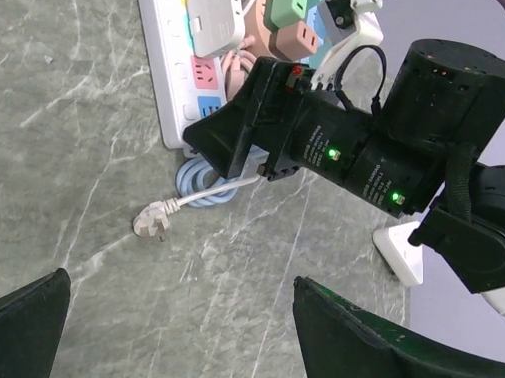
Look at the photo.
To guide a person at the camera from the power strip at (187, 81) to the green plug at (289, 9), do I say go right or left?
right
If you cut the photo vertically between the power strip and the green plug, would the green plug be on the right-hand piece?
yes
